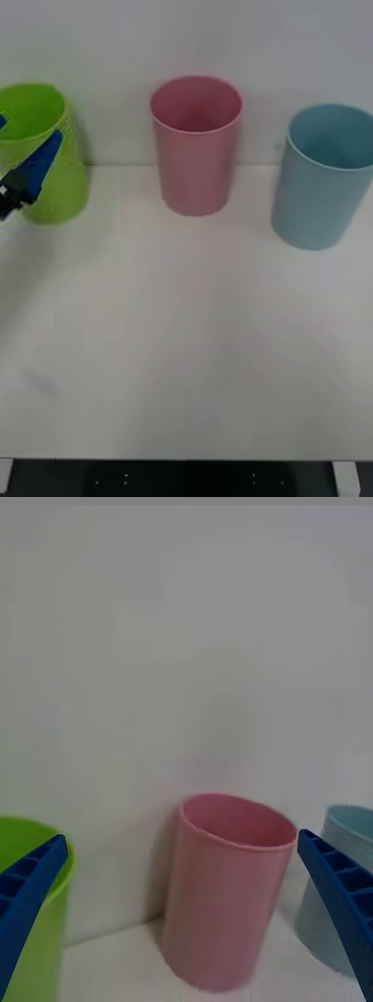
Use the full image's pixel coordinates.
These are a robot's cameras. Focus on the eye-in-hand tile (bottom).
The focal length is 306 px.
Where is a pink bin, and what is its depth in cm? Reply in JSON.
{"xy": [222, 893], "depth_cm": 36.0}
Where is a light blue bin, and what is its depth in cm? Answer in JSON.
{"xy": [325, 928], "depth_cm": 46.8}
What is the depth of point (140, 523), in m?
0.34
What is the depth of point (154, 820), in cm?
44.9
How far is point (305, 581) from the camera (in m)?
0.47
